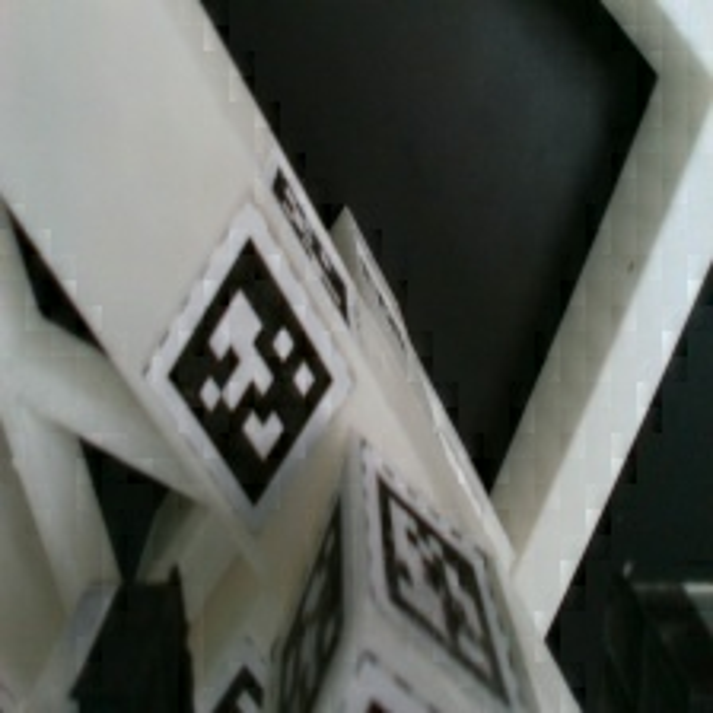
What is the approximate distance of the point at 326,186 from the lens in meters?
0.180

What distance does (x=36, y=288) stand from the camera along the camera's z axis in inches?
6.93

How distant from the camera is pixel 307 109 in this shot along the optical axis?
17.5 centimetres

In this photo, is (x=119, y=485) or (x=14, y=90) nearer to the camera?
(x=14, y=90)

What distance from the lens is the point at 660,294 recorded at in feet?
0.556

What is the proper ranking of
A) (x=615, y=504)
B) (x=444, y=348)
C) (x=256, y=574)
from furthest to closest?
1. (x=615, y=504)
2. (x=444, y=348)
3. (x=256, y=574)

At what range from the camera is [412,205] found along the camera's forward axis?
185 millimetres

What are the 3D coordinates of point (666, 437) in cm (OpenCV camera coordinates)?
(13.0, 2.1, 21.6)

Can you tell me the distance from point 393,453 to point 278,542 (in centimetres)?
2.4

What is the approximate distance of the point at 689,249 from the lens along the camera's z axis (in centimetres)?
16.7

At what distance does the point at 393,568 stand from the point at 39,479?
0.247ft

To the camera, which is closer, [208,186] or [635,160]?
[208,186]

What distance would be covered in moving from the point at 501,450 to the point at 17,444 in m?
0.168

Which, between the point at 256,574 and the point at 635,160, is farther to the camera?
the point at 635,160

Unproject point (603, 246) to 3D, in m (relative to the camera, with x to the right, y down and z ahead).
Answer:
(0.091, -0.022, 0.190)

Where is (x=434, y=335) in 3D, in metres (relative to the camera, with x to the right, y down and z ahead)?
(0.028, -0.003, 0.196)

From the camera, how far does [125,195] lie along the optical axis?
0.264 ft

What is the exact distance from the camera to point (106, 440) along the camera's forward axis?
99mm

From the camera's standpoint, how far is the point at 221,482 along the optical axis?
0.301 ft

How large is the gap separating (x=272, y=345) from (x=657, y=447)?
0.635ft

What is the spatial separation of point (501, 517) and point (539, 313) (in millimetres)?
49

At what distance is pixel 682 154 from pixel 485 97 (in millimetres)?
65

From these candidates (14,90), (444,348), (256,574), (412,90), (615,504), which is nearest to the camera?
(14,90)
